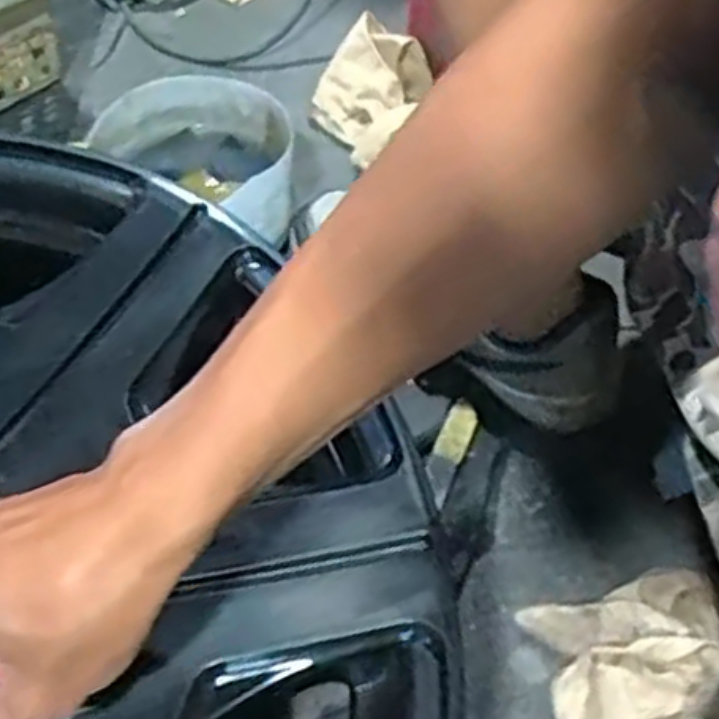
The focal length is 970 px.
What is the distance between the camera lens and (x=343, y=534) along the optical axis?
41.6 cm

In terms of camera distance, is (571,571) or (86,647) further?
(571,571)

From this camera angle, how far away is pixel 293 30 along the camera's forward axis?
91.9 cm

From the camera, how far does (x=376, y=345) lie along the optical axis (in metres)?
0.310

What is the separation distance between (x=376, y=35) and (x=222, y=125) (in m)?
0.177

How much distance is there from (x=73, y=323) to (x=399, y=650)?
217mm

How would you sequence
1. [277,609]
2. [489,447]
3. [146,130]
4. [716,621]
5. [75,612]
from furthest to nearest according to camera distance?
[146,130] → [489,447] → [716,621] → [277,609] → [75,612]

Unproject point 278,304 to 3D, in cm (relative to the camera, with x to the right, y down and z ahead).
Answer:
(-2.6, -1.8, 31.4)

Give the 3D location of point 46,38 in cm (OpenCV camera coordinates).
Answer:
(-28.0, -28.7, 82.7)

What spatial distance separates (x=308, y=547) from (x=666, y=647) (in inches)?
10.82

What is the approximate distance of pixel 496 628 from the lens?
0.642 metres

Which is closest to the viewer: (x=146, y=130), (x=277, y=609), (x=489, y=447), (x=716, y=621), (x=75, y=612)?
(x=75, y=612)

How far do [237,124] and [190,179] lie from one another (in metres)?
0.061

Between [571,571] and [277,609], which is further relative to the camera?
[571,571]

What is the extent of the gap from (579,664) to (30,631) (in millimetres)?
400

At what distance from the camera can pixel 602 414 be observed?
0.702 m

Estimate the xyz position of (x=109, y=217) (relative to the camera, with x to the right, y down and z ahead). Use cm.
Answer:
(-13.6, -7.8, 51.6)

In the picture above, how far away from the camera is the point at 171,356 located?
0.467 meters

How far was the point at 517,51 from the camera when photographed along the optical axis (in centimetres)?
29.3

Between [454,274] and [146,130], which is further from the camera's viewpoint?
[146,130]

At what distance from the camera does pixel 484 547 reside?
66.1 centimetres

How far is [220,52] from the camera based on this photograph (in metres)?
0.909

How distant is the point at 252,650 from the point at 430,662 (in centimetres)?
7.1
